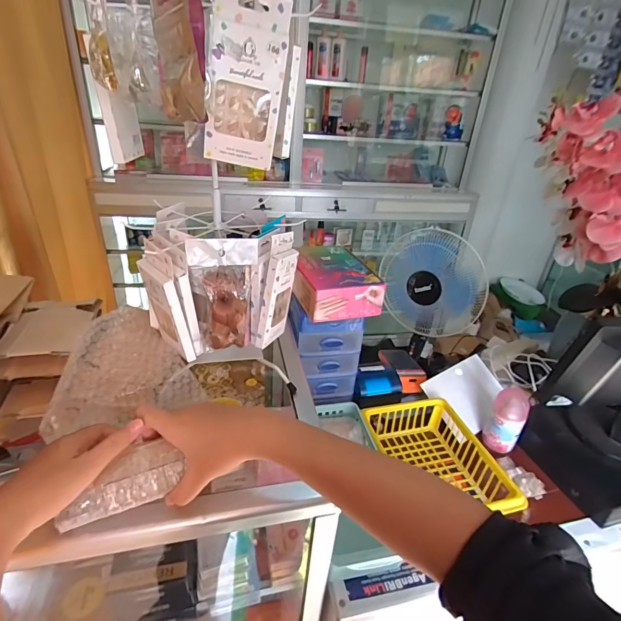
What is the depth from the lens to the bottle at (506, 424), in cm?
80.0
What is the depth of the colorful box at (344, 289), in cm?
75.1
